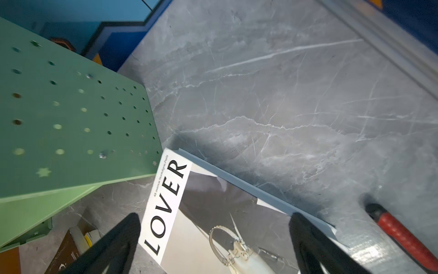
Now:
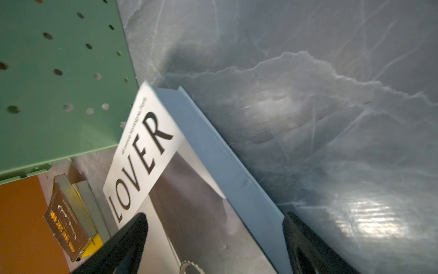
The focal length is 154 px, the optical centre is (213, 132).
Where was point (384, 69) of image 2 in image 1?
[270, 120]
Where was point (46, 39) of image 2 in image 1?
[123, 119]
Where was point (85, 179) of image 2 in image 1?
[95, 228]
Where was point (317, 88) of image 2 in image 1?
[251, 129]
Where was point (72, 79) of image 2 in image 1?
[132, 137]
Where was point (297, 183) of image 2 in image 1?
[253, 174]
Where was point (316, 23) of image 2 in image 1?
[245, 106]
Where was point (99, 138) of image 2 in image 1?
[143, 169]
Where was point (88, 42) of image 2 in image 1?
[137, 119]
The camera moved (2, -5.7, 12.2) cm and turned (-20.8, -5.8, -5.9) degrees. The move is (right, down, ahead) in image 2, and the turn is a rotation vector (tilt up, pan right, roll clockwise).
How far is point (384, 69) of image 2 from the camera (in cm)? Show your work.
Match in image 1: (270, 120)
Lens distortion: small
With the camera's turn undone = (270, 120) rotated by (20.8, 5.8, 5.9) degrees = (299, 65)
Disparity in x = 299 − 384 = -85 px
Pixels from centre = 299 − 213 = 86 px
Depth = (focal length × move right − pixels from centre × move ahead) ÷ disparity = (154 × 2 − 86 × 12.2) ÷ (-85) = (308 − 1049.2) ÷ (-85) = -741.2 ÷ (-85) = 8.7 cm
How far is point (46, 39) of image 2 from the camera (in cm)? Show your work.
Match in image 1: (123, 119)
Lens distortion: small, but non-square pixels can throw off triangulation
Estimated depth ≈ 13.2 cm
